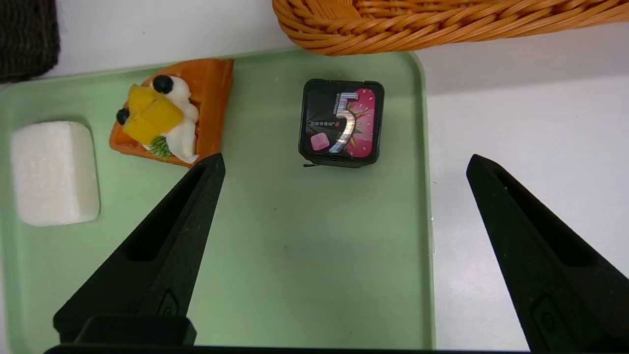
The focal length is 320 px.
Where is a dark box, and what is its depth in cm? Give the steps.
Position in the image: (341, 123)
Endpoints: (338, 166), (343, 80)
Size in the image = sqrt((343 - 338)^2 + (166 - 80)^2) = 86 px
Actual size: about 4.4 cm
Depth = focal length * actual size / size in the image = 320 * 4.4 / 86 = 16.4 cm
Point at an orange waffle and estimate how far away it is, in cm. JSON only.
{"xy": [167, 115], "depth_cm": 21.3}
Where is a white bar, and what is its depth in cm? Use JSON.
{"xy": [51, 172], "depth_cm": 26.4}
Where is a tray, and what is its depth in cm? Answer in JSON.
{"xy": [295, 246], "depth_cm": 25.7}
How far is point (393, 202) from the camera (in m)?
0.245
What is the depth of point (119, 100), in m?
0.288
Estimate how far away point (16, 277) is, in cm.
30.5
